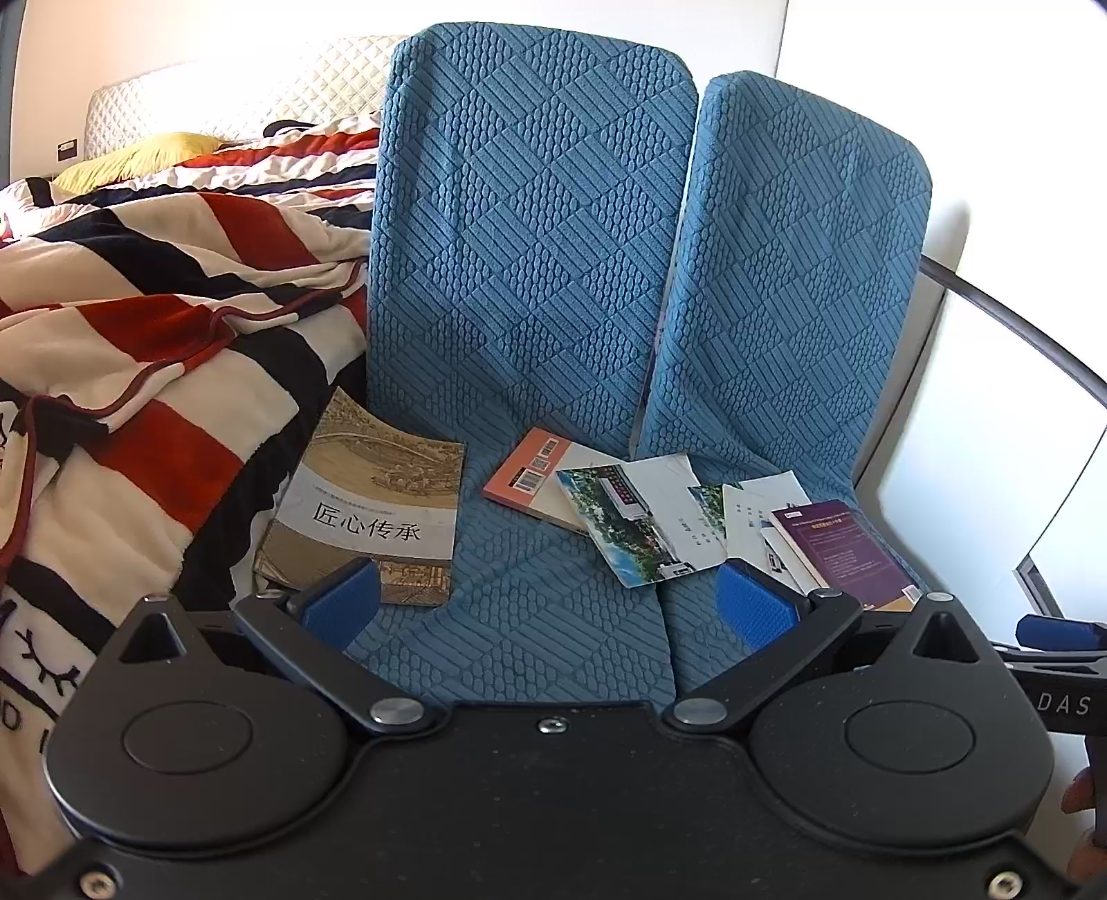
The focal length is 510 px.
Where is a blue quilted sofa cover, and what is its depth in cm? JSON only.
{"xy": [532, 170], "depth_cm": 54.0}
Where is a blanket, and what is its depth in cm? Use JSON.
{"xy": [182, 317], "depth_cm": 42.5}
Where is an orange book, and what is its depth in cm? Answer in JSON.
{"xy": [524, 485], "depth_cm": 60.7}
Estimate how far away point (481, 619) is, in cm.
44.7
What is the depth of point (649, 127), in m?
0.503
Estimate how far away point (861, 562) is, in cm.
54.4
